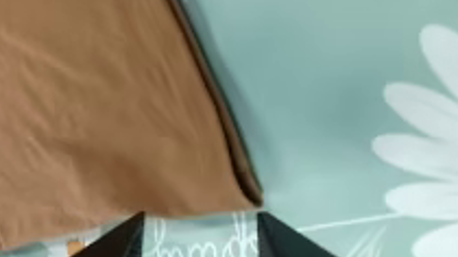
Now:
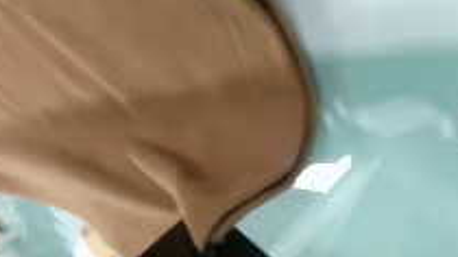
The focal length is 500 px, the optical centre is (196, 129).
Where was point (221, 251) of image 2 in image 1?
on the gripper
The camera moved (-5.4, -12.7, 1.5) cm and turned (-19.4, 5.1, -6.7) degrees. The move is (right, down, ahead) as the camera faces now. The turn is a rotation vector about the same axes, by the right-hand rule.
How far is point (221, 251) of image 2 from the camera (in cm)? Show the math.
Same point in image 1: it moves with the camera, so can't triangulate
Estimated depth ≈ 15.7 cm
